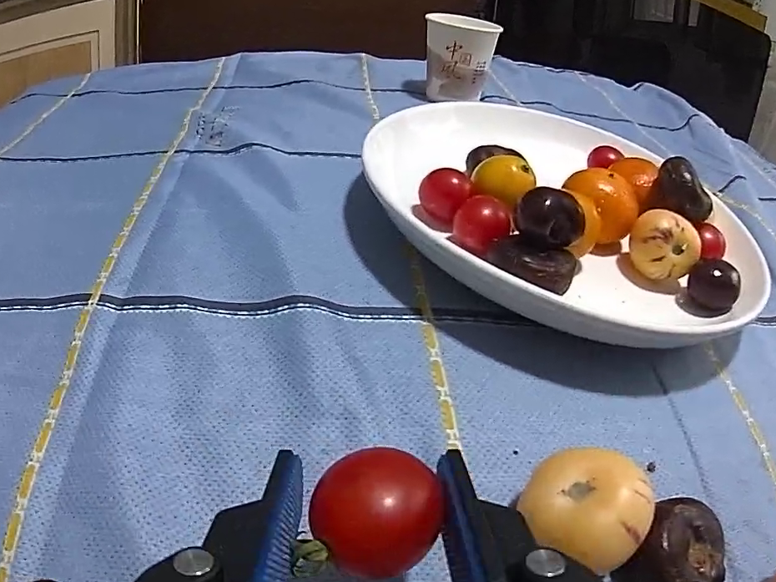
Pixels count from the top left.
Query: If a horizontal line swept up the image from its bottom edge, which would it touch first, the red tomato at pixel column 376, row 507 or the paper cup?
Result: the red tomato
Query: Towing the red tomato at pixel column 376, row 507 and the paper cup away from the lens together, is the red tomato at pixel column 376, row 507 the trailing one?
Result: yes
Query: Sweeping a ruler's edge top-to-bottom across the picture, which object does it meet first, the paper cup or the red tomato at pixel column 376, row 507?
Result: the paper cup
Query: In a camera coordinate system whose z axis points into the scene, would the red tomato at pixel column 376, row 507 sit at a lower z than the paper cup?
Result: yes
